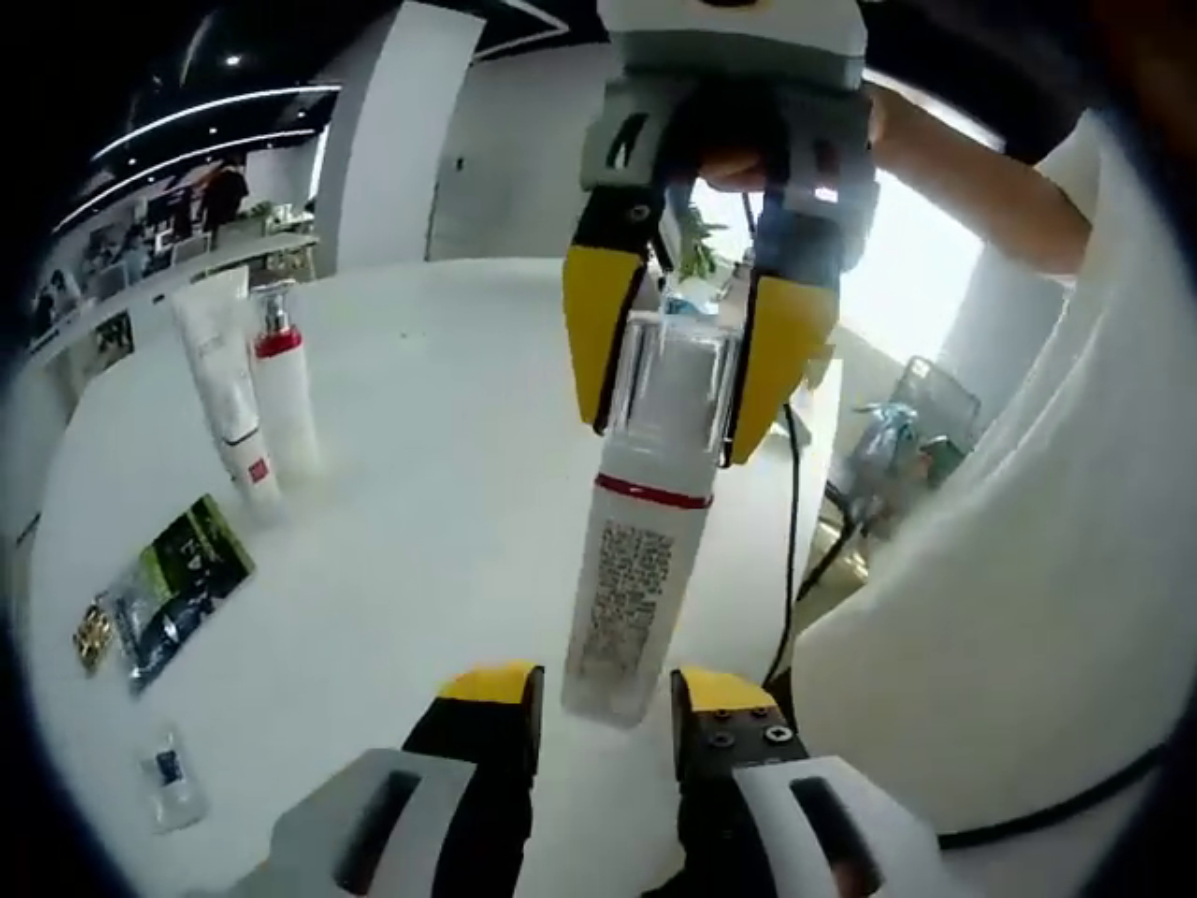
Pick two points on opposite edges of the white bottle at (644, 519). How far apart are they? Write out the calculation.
Actual size ≈ 2.6 cm
Endpoints: (591, 509), (701, 531)
Size in the image = √((701 - 591)² + (531 - 509)²) = 112 px
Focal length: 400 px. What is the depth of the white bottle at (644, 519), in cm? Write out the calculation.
Depth = focal length · actual size / size in the image = 400 · 2.6 / 112 = 9.3 cm
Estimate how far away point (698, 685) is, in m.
0.096
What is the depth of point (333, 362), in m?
0.414
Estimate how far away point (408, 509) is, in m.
0.277
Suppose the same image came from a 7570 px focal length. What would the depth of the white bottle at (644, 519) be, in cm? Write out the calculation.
Depth = focal length · actual size / size in the image = 7570 · 2.6 / 112 = 175.7 cm
